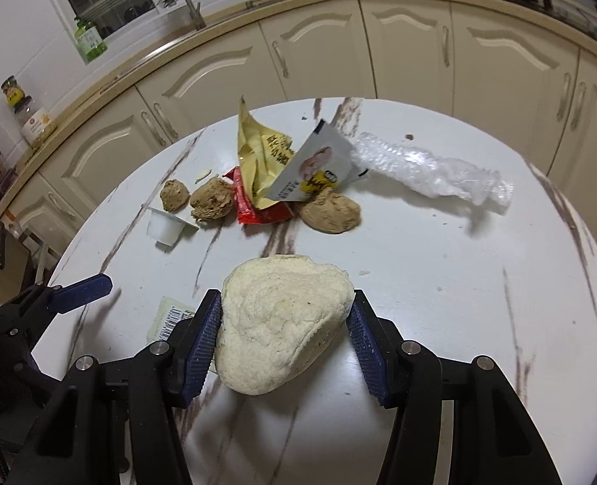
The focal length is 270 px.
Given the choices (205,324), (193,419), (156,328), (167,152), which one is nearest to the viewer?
(205,324)

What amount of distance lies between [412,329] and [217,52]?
0.87m

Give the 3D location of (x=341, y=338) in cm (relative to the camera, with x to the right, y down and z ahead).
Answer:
(2.3, 5.0, 13.1)

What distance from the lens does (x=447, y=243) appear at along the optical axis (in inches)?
5.62

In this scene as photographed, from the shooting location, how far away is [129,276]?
0.20 meters

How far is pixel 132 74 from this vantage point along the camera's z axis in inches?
21.41

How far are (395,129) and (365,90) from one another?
1006 millimetres

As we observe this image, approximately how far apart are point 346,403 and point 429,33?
979 millimetres

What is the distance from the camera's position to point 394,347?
0.08m

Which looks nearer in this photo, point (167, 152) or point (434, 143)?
point (434, 143)

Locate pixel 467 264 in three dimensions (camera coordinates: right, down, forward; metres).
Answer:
(0.098, 0.014, 0.131)

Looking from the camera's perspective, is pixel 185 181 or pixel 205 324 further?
pixel 185 181

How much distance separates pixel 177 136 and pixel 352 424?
0.90 meters

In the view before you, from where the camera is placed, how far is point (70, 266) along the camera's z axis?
9.45 inches

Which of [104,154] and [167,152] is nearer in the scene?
[167,152]

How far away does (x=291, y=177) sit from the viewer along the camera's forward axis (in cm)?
15.7

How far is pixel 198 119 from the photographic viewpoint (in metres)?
0.76

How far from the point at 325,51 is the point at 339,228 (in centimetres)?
95.1

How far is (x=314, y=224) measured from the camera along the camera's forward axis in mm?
171

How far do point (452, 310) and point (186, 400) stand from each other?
0.13 metres

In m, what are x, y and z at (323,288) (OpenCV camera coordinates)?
(0.010, 0.019, 0.107)

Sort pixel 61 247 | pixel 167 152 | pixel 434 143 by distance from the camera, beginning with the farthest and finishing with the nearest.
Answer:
pixel 61 247 > pixel 167 152 > pixel 434 143

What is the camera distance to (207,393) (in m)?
0.13
